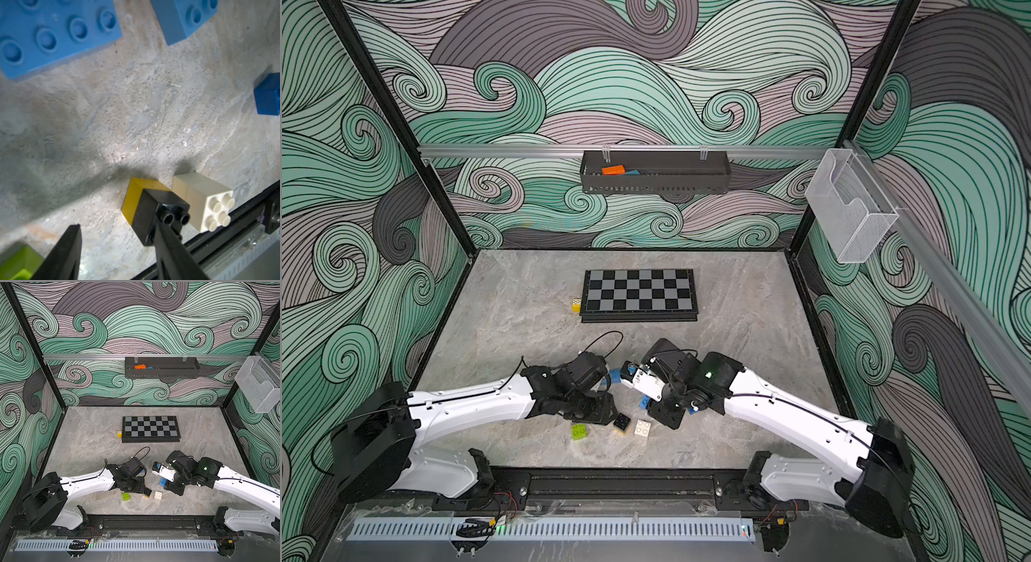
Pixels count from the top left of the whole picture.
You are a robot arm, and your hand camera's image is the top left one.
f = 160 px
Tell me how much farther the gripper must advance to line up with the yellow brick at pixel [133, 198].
Around 0.03 meters to go.
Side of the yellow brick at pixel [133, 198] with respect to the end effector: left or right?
Looks like right.
